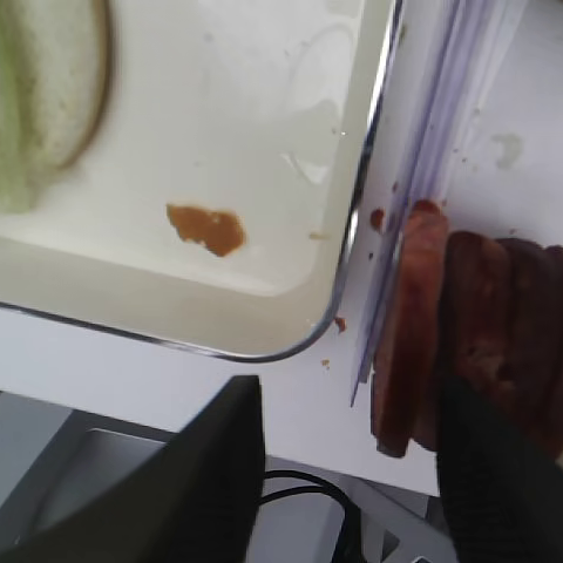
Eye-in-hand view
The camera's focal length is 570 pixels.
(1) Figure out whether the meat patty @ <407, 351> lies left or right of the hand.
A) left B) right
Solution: B
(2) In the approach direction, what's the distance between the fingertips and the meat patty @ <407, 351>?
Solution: 0.2 inches
